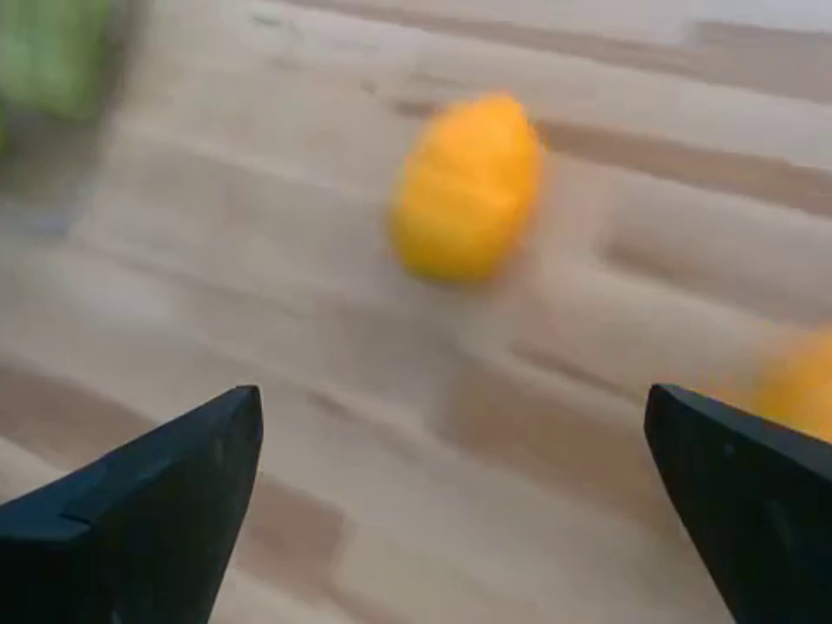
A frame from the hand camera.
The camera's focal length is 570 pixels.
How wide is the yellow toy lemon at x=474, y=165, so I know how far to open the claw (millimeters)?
Roughly 52mm

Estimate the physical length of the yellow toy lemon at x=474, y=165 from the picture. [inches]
Roughly 3.1in

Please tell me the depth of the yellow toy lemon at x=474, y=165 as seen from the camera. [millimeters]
Roughly 217mm

